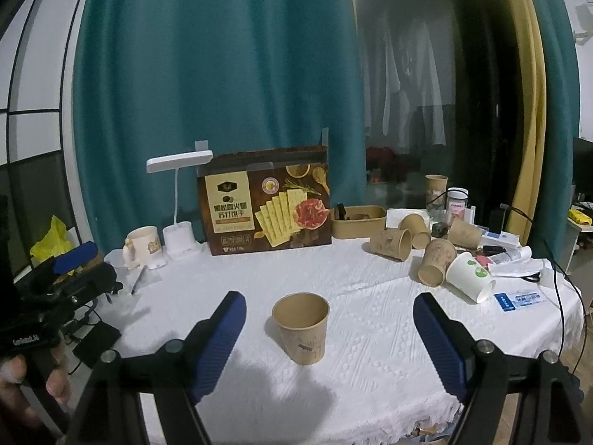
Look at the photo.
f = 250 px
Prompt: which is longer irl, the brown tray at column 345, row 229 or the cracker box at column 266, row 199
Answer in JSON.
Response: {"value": "cracker box"}

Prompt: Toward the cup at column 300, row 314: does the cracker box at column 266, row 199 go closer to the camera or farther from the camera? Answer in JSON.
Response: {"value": "closer"}

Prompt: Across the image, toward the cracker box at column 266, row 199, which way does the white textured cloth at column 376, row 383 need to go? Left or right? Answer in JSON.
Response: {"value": "left"}

